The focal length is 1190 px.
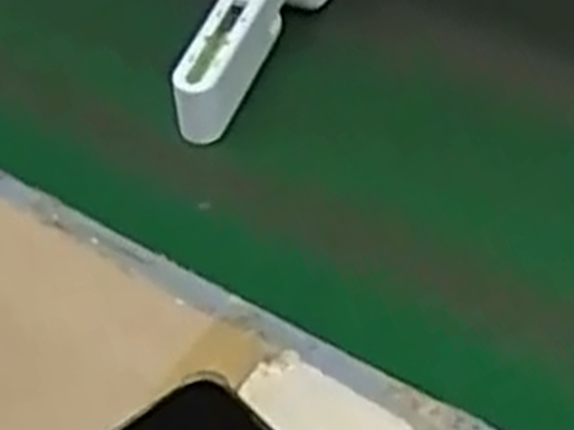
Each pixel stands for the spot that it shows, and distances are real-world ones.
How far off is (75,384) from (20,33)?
357 mm

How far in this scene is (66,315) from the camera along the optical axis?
0.518 m

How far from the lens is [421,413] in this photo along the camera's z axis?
1.584 ft

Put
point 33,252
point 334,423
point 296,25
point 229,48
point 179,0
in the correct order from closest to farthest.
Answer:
point 334,423
point 33,252
point 229,48
point 296,25
point 179,0

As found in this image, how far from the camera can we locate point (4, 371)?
502 millimetres

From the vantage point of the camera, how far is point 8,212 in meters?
0.557

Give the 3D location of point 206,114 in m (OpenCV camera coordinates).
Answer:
(-0.041, -0.052, 0.611)

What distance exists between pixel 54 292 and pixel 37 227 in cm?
3.8

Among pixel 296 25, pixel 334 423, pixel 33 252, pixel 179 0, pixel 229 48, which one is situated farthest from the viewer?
pixel 179 0

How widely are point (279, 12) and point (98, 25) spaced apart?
0.650 feet

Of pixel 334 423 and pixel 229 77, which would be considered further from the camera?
pixel 229 77

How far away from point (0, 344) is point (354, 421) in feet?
0.515

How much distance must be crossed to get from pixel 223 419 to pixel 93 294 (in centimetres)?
9.6

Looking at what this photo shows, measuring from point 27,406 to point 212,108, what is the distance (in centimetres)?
19.3

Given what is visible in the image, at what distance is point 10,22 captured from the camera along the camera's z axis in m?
0.782

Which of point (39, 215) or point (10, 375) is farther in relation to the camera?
point (39, 215)

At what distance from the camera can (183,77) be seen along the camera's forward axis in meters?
0.591

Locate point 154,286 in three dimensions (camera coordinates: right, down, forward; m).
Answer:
(-0.058, 0.032, 0.528)

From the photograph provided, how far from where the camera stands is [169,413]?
47.0 centimetres

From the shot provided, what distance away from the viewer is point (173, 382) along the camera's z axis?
48.3 centimetres

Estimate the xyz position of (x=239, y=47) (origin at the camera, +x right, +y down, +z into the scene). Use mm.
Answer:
(-25, -88, 619)

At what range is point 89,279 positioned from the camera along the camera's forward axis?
20.94 inches

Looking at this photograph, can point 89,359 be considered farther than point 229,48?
No
